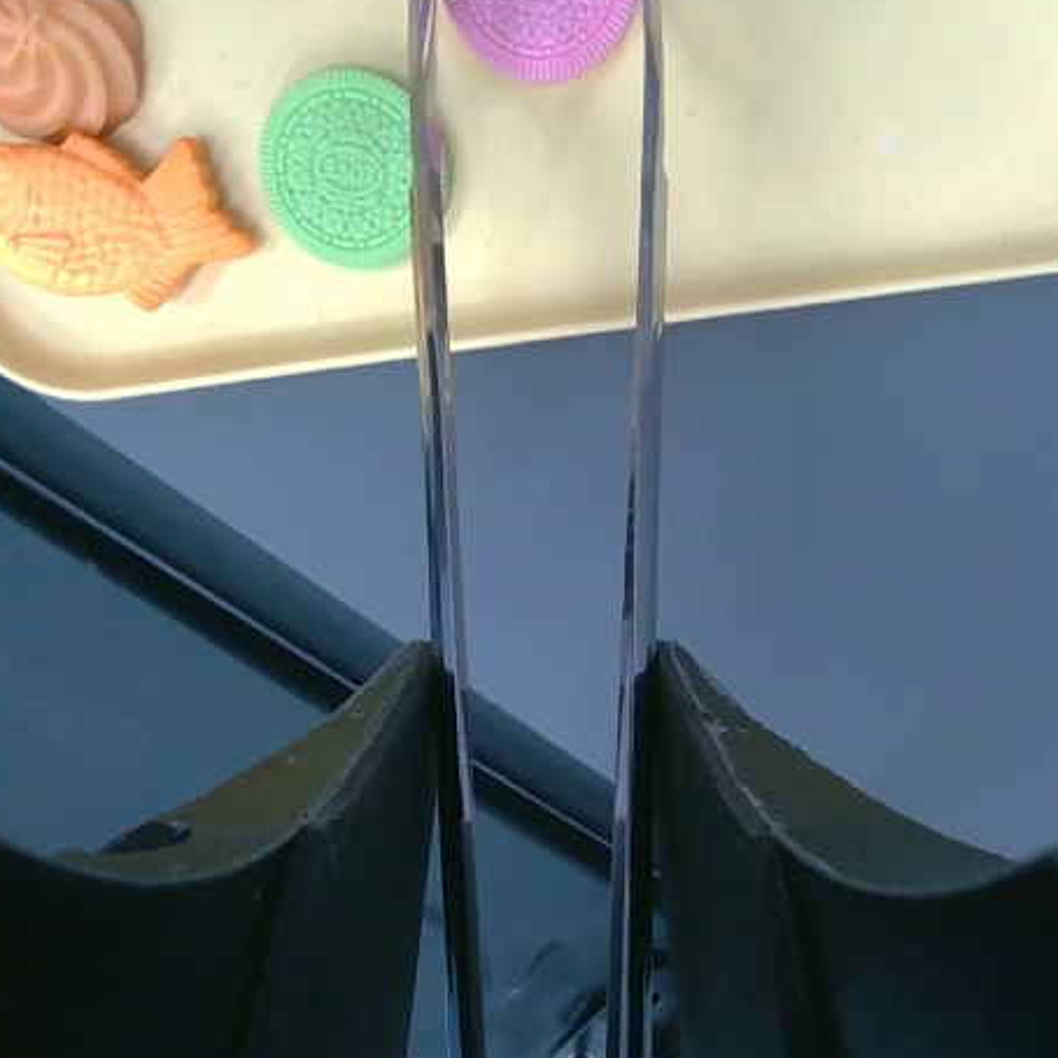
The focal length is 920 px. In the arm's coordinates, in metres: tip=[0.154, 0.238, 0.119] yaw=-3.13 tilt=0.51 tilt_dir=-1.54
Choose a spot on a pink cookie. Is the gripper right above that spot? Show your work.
Pink cookie: pixel (537, 10)
Where the gripper would land: (553, 466)
Gap right in the picture ≈ -0.005 m
Gap up in the picture ≈ 0.109 m
Picture right, in the arm's axes = (cos(yaw), sin(yaw)) = (cos(-3.13), sin(-3.13)) = (-1.000, -0.012)
Picture up, in the arm's axes = (-sin(yaw), cos(yaw)) = (0.012, -1.000)
Move = gap right × picture right + gap up × picture up = -0.005 × (-1.000, -0.012) + 0.109 × (0.012, -1.000) = (0.006, -0.109) m
New position = tip + move = (0.154, 0.238) + (0.006, -0.109) = (0.160, 0.129) m
Length of the move = √(0.006² + (-0.109)²) = 0.109 m
Lined up (within 0.02 m)? 0.109 ≥ 0.02, so no
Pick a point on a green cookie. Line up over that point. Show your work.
Green cookie: pixel (355, 166)
Where the gripper would land: (553, 466)
Gap right in the picture ≈ -0.047 m
Gap up in the picture ≈ 0.076 m
Picture right, in the arm's axes = (cos(yaw), sin(yaw)) = (cos(-3.13), sin(-3.13)) = (-1.000, -0.012)
Picture up, in the arm's axes = (-sin(yaw), cos(yaw)) = (0.012, -1.000)
Move = gap right × picture right + gap up × picture up = -0.047 × (-1.000, -0.012) + 0.076 × (0.012, -1.000) = (0.048, -0.075) m
New position = tip + move = (0.154, 0.238) + (0.048, -0.075) = (0.202, 0.163) m
Length of the move = √(0.048² + (-0.075)²) = 0.089 m
Already lined up (within 0.02 m)? 0.089 ≥ 0.02, so no
